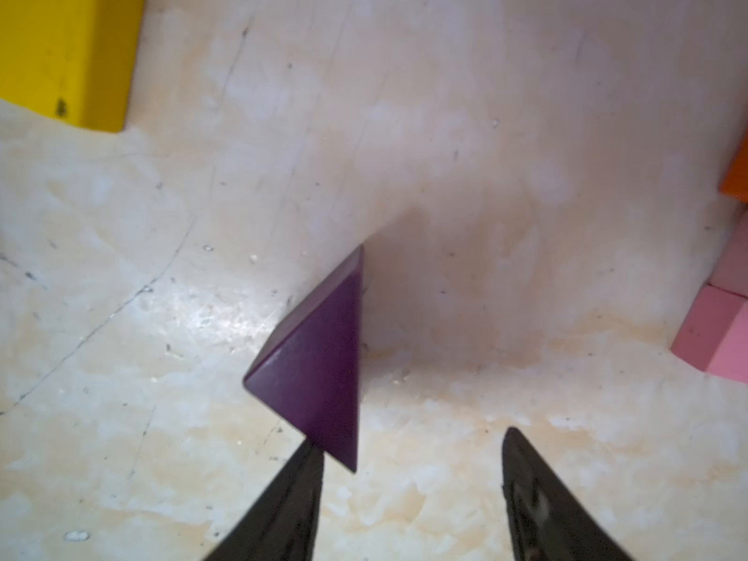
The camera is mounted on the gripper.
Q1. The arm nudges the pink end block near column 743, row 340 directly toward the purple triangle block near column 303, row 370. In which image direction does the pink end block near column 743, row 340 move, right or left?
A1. Left

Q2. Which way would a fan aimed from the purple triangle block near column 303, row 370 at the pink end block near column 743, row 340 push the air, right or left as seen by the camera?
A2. Right

